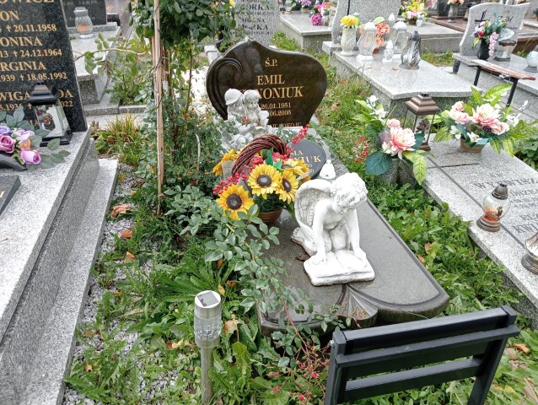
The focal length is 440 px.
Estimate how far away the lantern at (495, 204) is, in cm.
209.1
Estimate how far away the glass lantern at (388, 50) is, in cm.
453.8
